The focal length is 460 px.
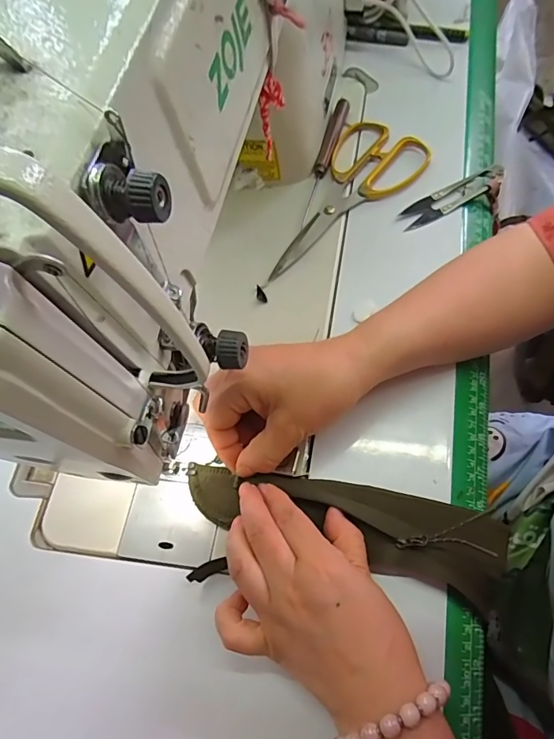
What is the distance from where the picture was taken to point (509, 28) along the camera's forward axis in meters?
0.728

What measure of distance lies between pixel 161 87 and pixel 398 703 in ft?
0.926

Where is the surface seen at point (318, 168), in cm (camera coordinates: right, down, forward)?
(4.4, -17.1, 43.0)

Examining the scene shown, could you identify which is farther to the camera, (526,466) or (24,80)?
(526,466)

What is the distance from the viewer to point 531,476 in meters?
0.422

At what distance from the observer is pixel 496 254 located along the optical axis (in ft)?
1.008

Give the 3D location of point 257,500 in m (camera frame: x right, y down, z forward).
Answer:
(-0.009, 0.087, 0.287)

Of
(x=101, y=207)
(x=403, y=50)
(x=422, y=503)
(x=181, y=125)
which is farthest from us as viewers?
(x=403, y=50)

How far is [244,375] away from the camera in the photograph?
0.277 metres

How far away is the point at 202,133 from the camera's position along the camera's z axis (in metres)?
0.218

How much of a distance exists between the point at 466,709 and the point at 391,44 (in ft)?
1.923

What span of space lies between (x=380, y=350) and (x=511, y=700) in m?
0.358

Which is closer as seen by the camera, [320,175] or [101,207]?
[101,207]

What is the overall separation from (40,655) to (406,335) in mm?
307

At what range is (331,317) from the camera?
37.2 cm

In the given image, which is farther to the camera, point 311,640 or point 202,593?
point 202,593

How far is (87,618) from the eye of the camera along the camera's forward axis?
296 mm

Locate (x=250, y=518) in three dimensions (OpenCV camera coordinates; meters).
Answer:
(-0.013, 0.093, 0.271)

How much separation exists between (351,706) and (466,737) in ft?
0.296

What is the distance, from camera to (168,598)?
29.3 cm

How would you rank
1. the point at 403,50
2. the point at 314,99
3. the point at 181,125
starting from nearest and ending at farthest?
1. the point at 181,125
2. the point at 314,99
3. the point at 403,50

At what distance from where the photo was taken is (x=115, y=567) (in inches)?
12.16

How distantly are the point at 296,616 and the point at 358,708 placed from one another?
0.054m
